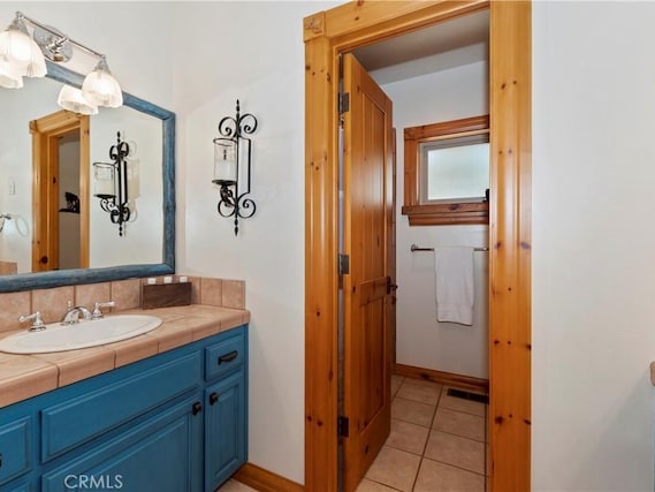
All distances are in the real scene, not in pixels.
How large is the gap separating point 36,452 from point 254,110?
1.52 metres

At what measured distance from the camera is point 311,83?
145 centimetres

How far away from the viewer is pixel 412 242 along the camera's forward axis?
9.49 feet

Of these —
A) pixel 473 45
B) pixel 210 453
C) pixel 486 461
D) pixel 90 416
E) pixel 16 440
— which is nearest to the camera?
pixel 16 440

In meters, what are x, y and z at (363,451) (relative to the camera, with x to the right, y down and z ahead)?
(0.18, 1.05, 1.65)

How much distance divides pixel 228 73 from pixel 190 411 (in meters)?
1.64

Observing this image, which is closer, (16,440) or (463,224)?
(16,440)

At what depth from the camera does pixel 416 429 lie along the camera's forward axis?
214cm

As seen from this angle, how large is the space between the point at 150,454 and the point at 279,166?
4.20ft

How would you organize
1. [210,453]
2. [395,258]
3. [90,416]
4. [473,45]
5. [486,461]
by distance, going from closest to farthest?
[90,416] → [210,453] → [486,461] → [473,45] → [395,258]

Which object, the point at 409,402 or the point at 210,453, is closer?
the point at 210,453

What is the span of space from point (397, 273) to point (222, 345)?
189 centimetres

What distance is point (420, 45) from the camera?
2.29 m

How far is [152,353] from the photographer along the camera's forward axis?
3.68 ft

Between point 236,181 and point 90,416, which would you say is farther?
point 236,181

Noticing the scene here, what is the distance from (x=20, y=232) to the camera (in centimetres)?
125

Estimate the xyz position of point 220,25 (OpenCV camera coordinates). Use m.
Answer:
(-0.58, -1.18, 1.70)

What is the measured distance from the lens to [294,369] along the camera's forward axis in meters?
1.51

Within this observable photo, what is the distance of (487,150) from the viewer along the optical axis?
8.84 feet

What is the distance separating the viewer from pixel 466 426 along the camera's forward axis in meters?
2.17

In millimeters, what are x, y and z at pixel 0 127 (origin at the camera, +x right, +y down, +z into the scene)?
(-1281, -464, 1194)

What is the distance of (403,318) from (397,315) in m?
0.06

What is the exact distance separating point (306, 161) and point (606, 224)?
1.10 m
